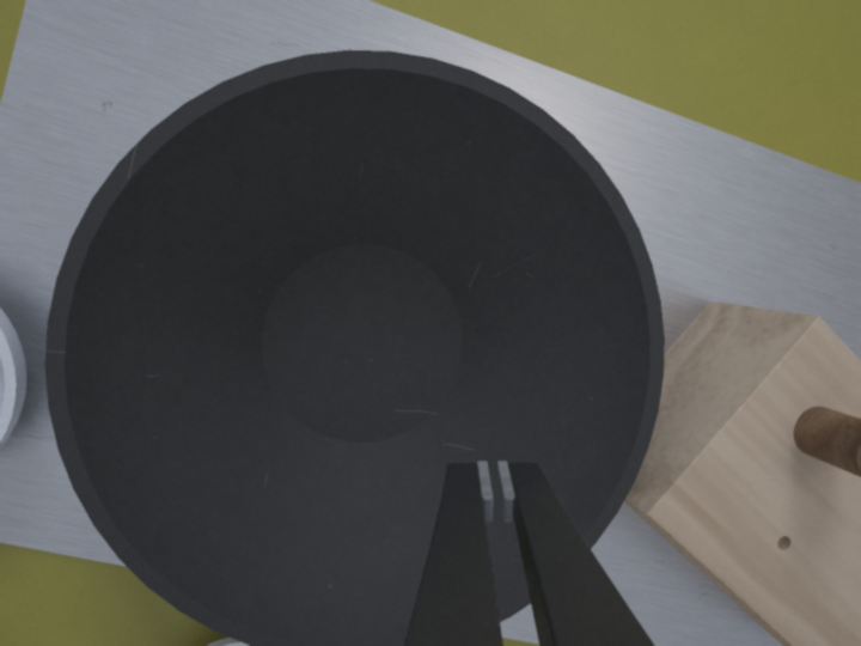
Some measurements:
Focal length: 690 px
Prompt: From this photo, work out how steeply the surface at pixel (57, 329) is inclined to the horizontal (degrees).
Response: 0

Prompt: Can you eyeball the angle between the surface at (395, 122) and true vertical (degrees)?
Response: 41

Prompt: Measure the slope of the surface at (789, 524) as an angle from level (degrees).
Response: 0

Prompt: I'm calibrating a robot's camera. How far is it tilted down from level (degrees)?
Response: 78

